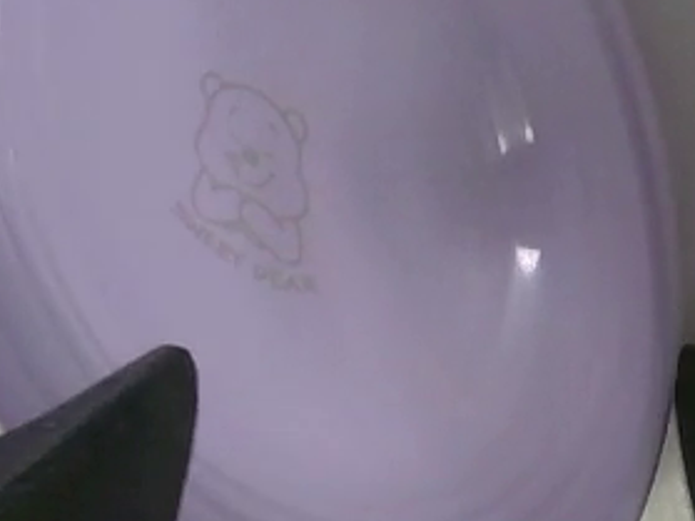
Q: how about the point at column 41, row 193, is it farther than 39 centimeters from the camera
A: Nope.
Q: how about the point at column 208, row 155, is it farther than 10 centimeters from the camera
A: Yep.
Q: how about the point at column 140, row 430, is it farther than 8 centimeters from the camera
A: Yep.
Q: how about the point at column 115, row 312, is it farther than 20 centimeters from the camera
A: Yep.
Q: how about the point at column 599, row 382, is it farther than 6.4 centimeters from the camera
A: Yep.
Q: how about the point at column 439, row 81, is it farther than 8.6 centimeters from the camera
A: Yep.
